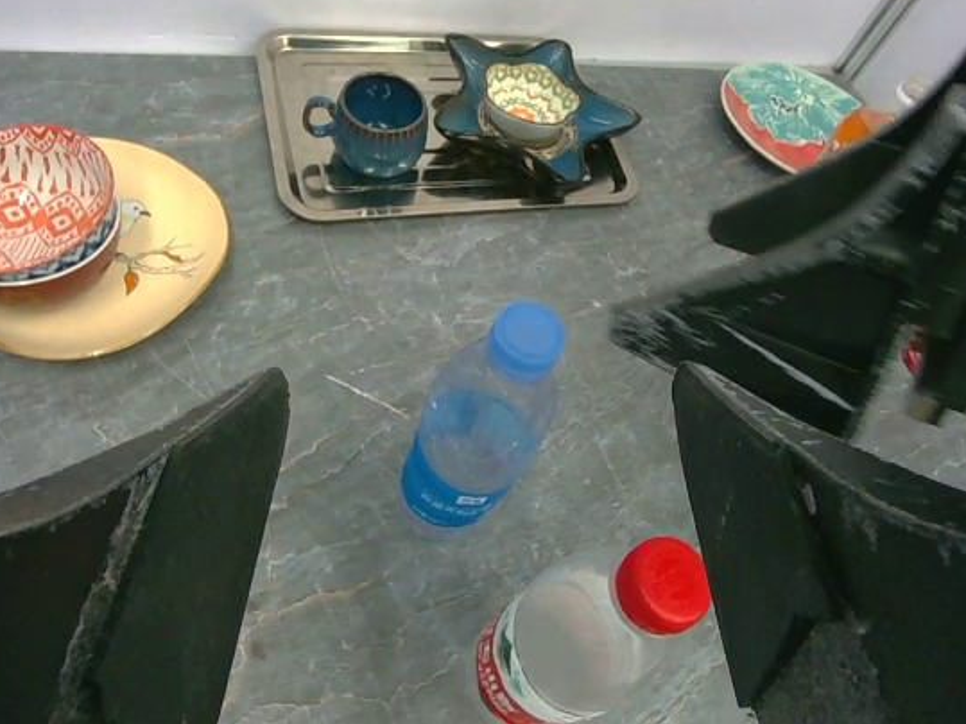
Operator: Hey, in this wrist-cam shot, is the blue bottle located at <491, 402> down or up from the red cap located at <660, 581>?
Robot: up
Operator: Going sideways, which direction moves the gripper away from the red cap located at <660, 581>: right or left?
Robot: left
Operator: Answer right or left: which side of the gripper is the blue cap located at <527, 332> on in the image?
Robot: right
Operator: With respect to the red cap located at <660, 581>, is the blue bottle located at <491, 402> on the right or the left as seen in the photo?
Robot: left
